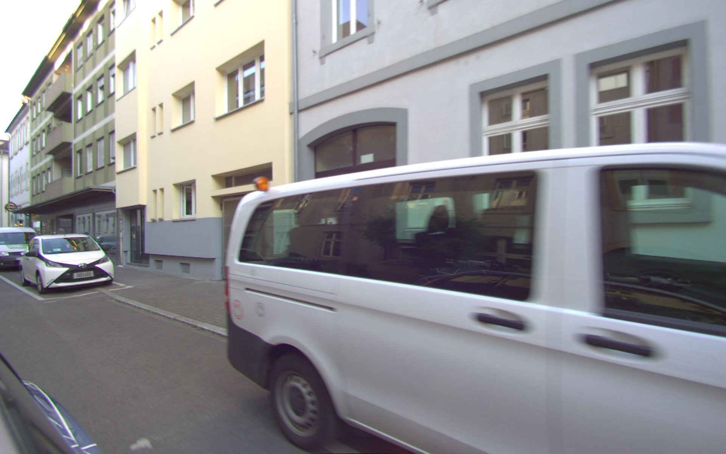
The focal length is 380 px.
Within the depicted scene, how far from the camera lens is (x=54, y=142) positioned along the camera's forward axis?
2260 centimetres

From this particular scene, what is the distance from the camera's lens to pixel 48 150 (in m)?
23.8

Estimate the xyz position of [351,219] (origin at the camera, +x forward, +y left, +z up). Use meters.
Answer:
(2.25, 0.04, 0.04)

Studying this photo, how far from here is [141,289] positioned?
9.81 metres

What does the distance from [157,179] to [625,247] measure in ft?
46.9

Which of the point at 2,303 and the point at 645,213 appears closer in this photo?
the point at 645,213

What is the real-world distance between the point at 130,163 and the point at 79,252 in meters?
5.81

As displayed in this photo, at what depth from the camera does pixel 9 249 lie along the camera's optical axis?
50.6ft

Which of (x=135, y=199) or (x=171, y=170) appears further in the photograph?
(x=135, y=199)

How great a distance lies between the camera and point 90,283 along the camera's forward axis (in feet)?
32.4

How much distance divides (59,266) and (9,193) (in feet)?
129

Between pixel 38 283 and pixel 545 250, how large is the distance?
12.1m

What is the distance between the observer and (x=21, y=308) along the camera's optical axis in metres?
7.63

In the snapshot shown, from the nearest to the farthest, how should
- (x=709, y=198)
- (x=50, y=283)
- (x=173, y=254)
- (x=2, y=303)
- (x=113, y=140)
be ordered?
(x=709, y=198), (x=2, y=303), (x=50, y=283), (x=173, y=254), (x=113, y=140)

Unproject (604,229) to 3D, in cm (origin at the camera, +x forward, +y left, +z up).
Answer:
(145, -95, -2)

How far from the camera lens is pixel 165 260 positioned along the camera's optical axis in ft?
43.0

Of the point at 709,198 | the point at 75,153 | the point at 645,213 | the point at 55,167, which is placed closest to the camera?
the point at 709,198

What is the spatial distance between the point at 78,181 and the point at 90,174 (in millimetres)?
2519

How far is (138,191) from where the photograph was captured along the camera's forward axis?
13.7m

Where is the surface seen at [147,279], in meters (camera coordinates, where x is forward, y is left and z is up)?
(11.39, 6.33, -1.59)

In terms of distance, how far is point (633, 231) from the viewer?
53.3 inches

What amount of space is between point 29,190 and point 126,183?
23.5 meters

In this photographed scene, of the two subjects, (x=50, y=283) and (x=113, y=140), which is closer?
(x=50, y=283)
